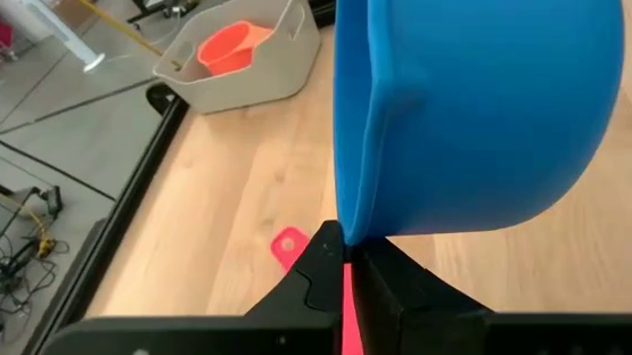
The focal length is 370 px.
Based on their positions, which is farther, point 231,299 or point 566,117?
point 231,299

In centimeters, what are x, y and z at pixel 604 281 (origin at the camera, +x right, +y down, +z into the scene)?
(15.8, 5.7, 20.0)

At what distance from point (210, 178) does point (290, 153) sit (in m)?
0.10

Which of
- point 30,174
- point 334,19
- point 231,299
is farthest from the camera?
point 30,174

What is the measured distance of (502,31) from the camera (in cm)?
6.7

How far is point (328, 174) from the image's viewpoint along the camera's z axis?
0.34 meters

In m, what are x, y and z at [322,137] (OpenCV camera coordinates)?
(0.007, -0.041, 0.376)

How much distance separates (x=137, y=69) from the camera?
3.26 metres

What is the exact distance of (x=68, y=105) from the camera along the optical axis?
351.3cm

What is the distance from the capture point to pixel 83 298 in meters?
0.38

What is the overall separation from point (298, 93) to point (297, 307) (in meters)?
0.41

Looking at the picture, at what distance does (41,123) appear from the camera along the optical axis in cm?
361.0

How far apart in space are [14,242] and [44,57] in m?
3.98

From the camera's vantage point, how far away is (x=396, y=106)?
0.07 meters

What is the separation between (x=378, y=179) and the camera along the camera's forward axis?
0.08 metres

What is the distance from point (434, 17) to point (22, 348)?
2305 millimetres

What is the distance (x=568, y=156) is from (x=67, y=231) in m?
2.60

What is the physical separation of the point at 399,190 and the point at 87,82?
439.2cm

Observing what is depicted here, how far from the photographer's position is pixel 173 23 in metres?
3.62

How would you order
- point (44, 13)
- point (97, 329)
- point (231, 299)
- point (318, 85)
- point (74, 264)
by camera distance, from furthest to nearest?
point (44, 13)
point (74, 264)
point (318, 85)
point (231, 299)
point (97, 329)

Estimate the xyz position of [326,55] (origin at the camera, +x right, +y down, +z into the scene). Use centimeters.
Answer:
(1.3, -15.6, 46.9)

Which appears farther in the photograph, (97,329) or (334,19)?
(334,19)

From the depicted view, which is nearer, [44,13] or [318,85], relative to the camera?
[318,85]
